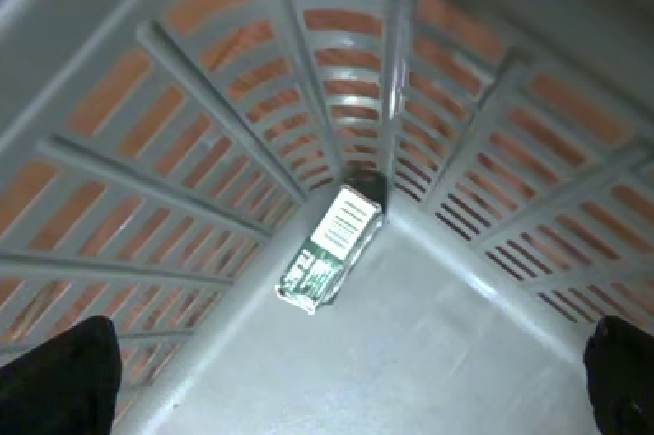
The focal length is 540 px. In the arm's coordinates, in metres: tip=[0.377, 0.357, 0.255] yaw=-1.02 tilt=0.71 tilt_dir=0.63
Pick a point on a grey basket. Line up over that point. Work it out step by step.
Grey basket: at (287, 23)
Spot straight below the gripper: (371, 312)
Offset right in the picture ≈ -0.021 m
Offset up in the picture ≈ 0.088 m
Picture right, in the arm's axes = (cos(yaw), sin(yaw)) = (cos(-1.02), sin(-1.02)) = (0.523, -0.852)
Picture up, in the arm's axes = (-sin(yaw), cos(yaw)) = (0.852, 0.523)
Move = offset right · picture right + offset up · picture up = -0.021 · (0.523, -0.852) + 0.088 · (0.852, 0.523) = (0.064, 0.064) m
Goal = tip + move = (0.377, 0.357) + (0.064, 0.064) = (0.441, 0.421) m
Distance to move = √(0.064² + 0.064²) = 0.091 m
Lined up before the move (within 0.02 m)? 0.091 ≥ 0.02, so no
